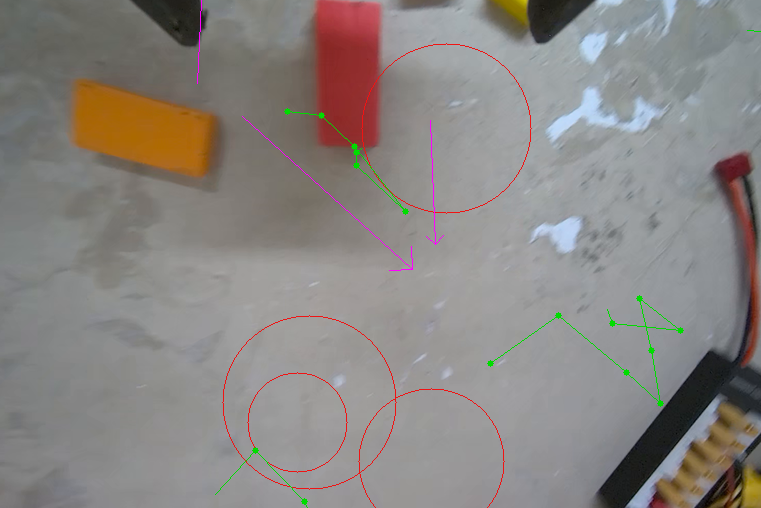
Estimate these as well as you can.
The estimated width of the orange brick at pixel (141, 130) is 2.8 cm.
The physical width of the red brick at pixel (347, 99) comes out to 3.0 cm.
